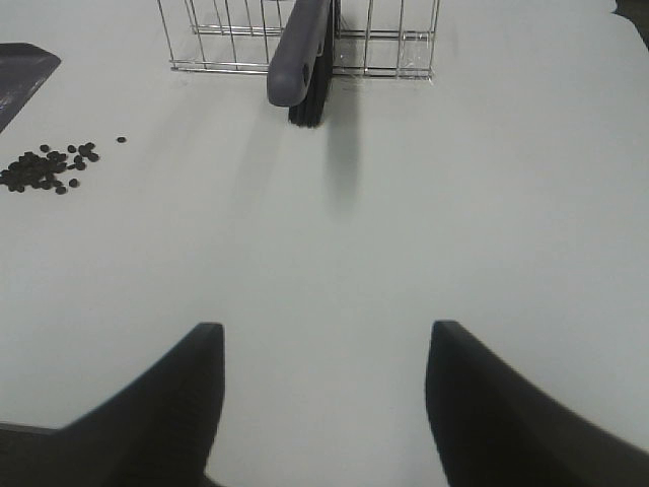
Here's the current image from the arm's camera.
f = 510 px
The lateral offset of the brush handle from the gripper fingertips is 1 cm left.
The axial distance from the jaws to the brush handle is 29 cm.
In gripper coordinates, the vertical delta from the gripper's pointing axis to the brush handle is 7 cm up.
